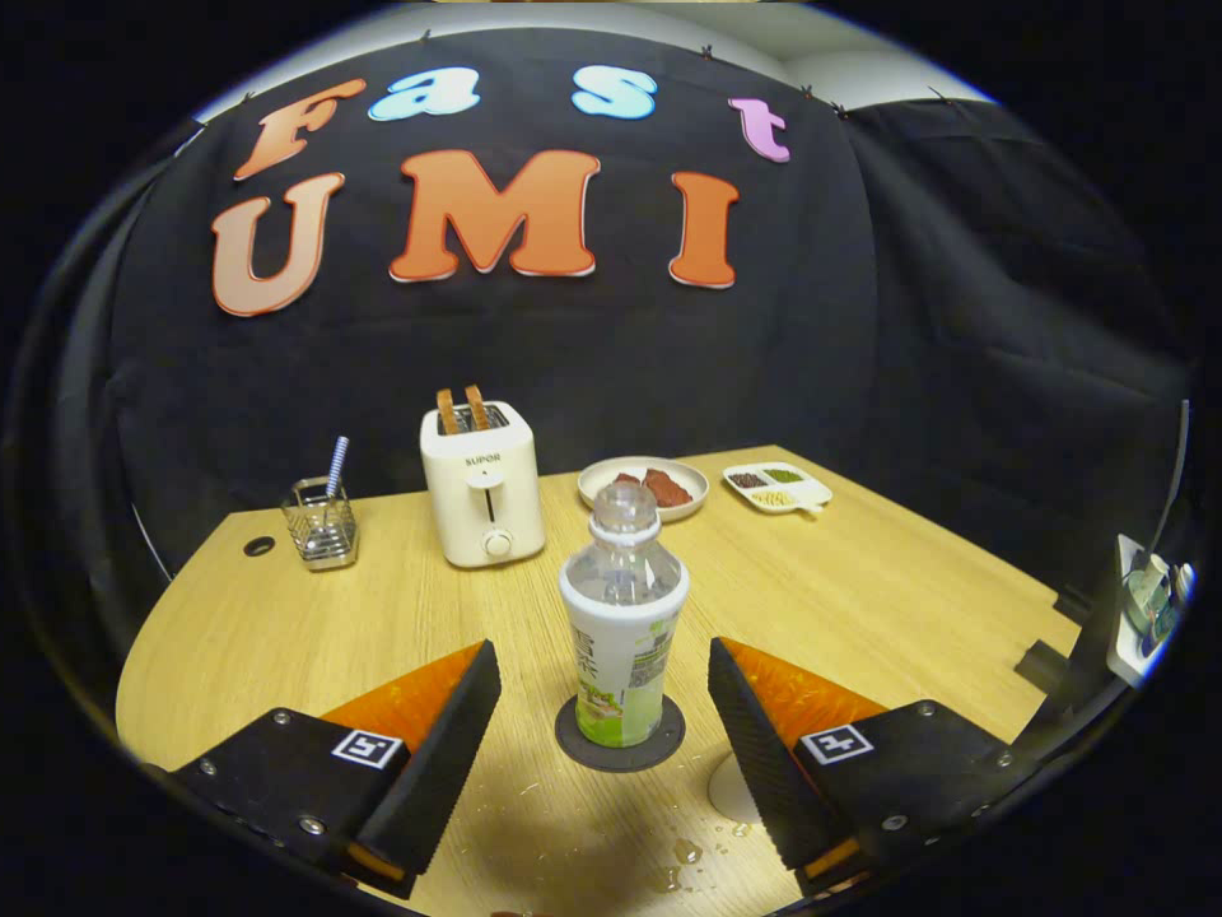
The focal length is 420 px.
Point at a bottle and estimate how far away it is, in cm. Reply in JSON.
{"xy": [623, 624], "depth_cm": 15.7}
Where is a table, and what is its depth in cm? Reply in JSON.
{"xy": [900, 599], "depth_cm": 36.7}
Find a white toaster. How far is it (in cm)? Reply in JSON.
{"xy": [483, 489], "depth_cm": 39.6}
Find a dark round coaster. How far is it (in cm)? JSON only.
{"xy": [623, 759], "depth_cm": 22.1}
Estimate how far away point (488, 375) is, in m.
0.63
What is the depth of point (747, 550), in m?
0.47
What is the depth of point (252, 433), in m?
0.51
